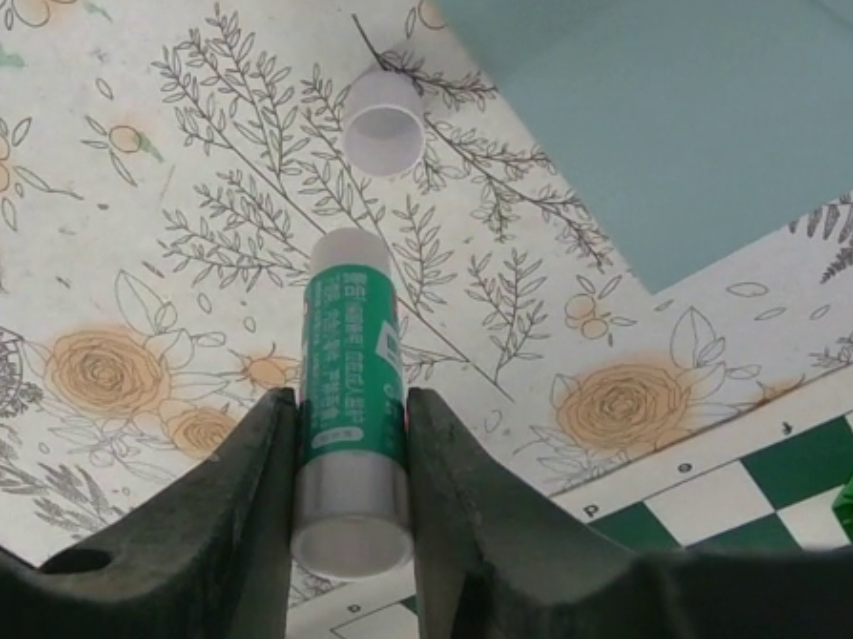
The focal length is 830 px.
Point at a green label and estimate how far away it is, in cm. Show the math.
Position in the image: (352, 336)
Opposite edges: (304, 362), (399, 364)
Apparent size = √((399 - 304)² + (364 - 362)²) = 95 px
Real size ≈ 1.7 cm
Distance = focal length · real size / apparent size = 830 · 1.7 / 95 = 14.9 cm
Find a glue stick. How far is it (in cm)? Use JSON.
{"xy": [352, 514], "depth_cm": 12.3}
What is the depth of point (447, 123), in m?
0.216
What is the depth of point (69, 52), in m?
0.205
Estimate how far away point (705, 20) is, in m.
0.196
